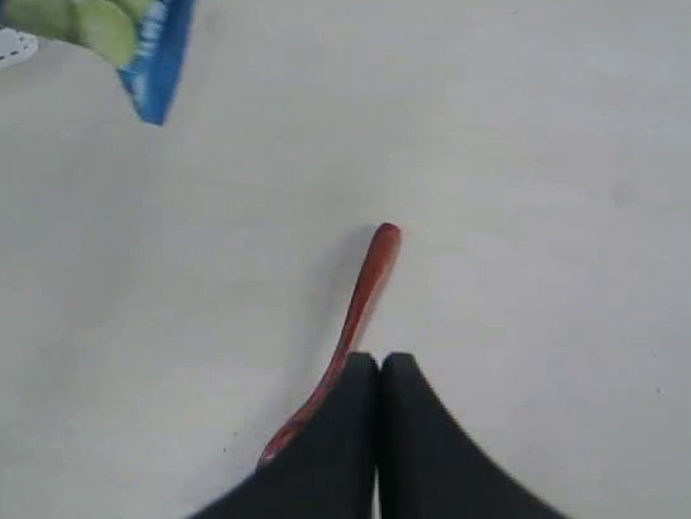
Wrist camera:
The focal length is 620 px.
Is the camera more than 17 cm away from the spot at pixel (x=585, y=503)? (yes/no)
yes
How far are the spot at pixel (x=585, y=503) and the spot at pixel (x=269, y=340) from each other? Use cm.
about 18.5 cm
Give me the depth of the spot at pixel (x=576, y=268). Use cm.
about 37.6 cm
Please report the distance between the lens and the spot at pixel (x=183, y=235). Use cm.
about 39.2 cm
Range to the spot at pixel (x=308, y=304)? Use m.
about 0.367 m
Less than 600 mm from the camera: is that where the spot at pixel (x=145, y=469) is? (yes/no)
yes
